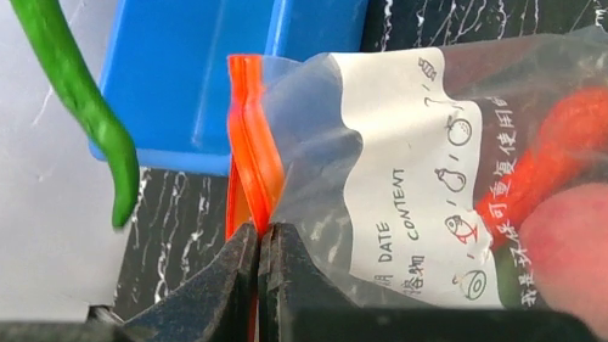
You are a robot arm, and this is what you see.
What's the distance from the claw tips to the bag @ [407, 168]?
About 6.1 centimetres.
